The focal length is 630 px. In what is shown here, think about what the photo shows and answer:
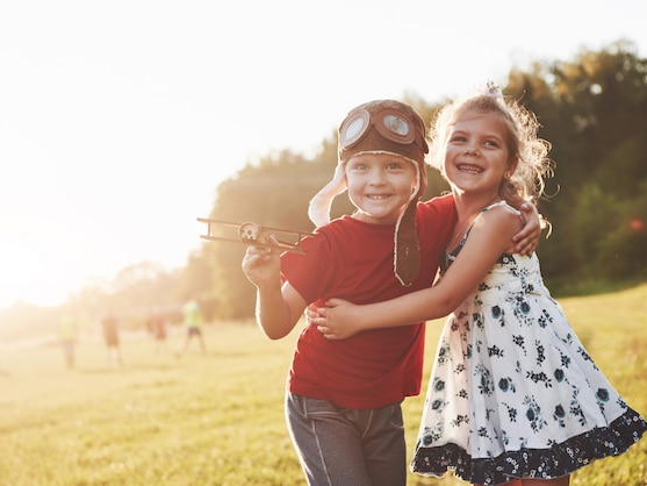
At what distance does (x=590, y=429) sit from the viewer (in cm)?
265

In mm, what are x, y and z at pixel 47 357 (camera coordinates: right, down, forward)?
(-14775, 6115, 33607)

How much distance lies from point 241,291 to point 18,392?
3438 centimetres

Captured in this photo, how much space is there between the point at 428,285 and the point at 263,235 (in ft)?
3.00

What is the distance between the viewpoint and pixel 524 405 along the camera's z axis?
2662 mm

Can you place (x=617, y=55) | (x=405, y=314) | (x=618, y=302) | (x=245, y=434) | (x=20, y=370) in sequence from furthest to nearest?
1. (x=617, y=55)
2. (x=20, y=370)
3. (x=618, y=302)
4. (x=245, y=434)
5. (x=405, y=314)

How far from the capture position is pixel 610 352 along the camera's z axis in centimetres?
1016

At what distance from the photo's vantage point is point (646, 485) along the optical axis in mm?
4147

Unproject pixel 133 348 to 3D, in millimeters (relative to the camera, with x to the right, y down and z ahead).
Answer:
(-9976, 5504, 33030)

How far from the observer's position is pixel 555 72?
5024cm

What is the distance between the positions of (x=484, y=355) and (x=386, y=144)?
101cm

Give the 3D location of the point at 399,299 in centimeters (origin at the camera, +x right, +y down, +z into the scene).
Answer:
(31, 23, 265)

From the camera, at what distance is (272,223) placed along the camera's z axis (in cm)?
4583

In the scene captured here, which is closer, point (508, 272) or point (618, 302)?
point (508, 272)

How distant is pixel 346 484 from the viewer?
266cm

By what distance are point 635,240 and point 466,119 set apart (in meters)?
36.4

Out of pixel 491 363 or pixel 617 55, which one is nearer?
pixel 491 363

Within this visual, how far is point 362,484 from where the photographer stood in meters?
2.69

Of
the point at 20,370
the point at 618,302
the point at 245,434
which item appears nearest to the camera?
the point at 245,434

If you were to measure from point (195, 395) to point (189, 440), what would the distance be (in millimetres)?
3805

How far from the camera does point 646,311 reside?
55.8 ft

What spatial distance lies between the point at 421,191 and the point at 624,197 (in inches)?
1854

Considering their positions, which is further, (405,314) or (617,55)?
(617,55)
